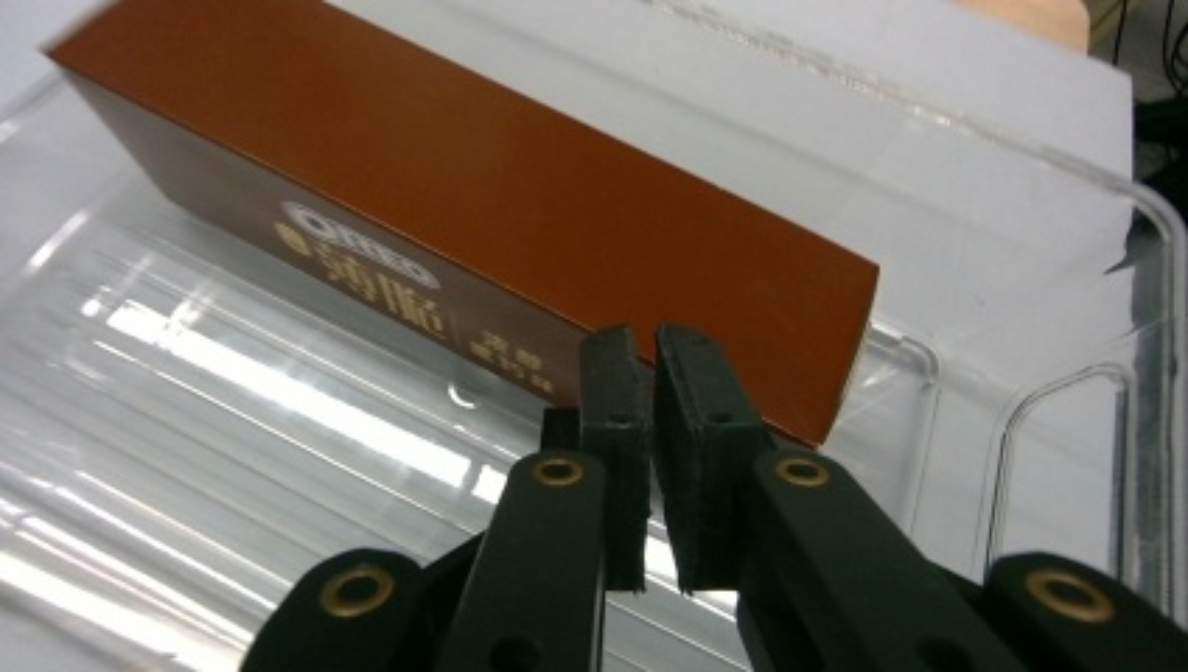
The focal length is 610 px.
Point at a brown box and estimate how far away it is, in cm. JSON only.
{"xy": [480, 217], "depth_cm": 12.1}
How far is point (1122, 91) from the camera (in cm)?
26.3
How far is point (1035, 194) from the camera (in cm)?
22.9
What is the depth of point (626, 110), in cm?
22.3
